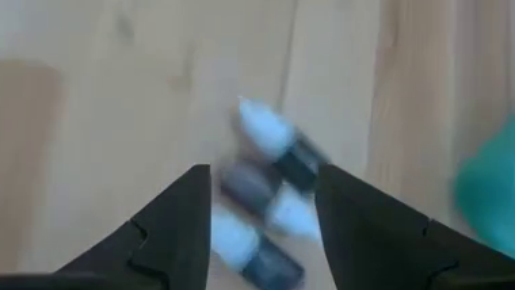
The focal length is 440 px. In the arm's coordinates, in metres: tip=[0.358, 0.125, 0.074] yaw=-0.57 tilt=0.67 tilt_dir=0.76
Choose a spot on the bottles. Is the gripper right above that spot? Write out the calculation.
Bottles: pixel (262, 198)
Where the gripper would land: (208, 203)
Offset right in the picture ≈ 0.019 m
Offset up in the picture ≈ 0.000 m
Picture right, in the arm's axes = (cos(yaw), sin(yaw)) = (cos(-0.57), sin(-0.57)) = (0.842, -0.540)
Picture up, in the arm's axes = (-sin(yaw), cos(yaw)) = (0.540, 0.842)
Move = offset right × picture right + offset up × picture up = 0.019 × (0.842, -0.540) + 0.000 × (0.540, 0.842) = (0.016, -0.010) m
New position = tip + move = (0.358, 0.125) + (0.016, -0.010) = (0.374, 0.115) m
Distance to move = √(0.016² + (-0.010)²) = 0.019 m
Lined up (within 0.02 m)? 0.019 < 0.02, so yes
